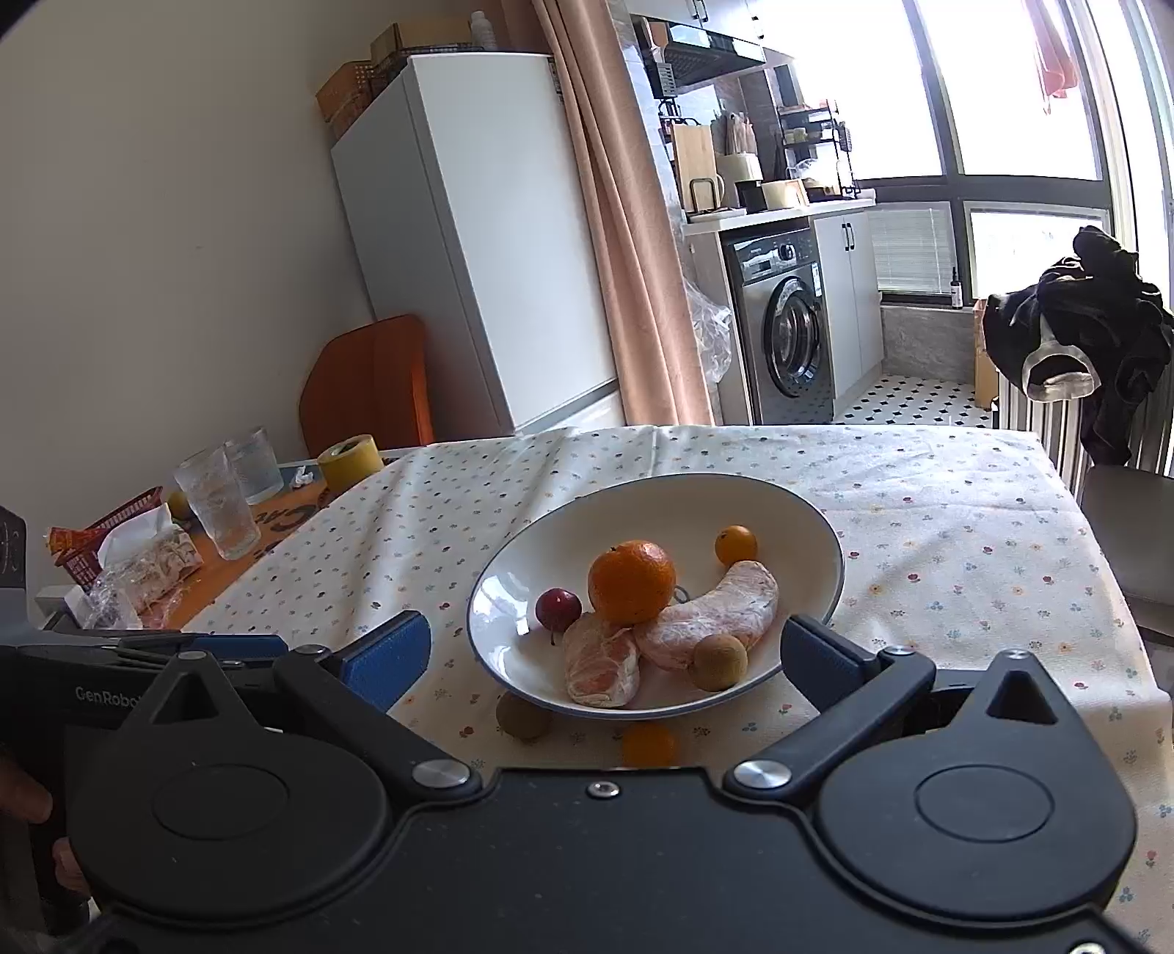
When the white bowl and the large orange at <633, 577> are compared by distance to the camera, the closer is the large orange.
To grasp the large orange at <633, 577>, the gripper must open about 1.7 inches.
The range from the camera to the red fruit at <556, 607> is 11.8 inches.
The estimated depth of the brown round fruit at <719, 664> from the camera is 8.5 inches.
